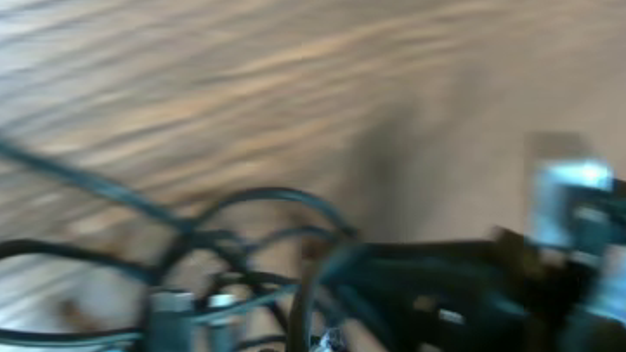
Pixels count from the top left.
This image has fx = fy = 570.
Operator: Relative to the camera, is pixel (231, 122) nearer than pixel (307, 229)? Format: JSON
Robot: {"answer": true}
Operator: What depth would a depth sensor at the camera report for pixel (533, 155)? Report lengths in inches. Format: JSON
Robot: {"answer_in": 18.5}
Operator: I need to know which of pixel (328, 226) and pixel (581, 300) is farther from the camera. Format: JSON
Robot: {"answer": "pixel (328, 226)"}
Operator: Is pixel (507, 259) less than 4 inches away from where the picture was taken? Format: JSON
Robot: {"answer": false}
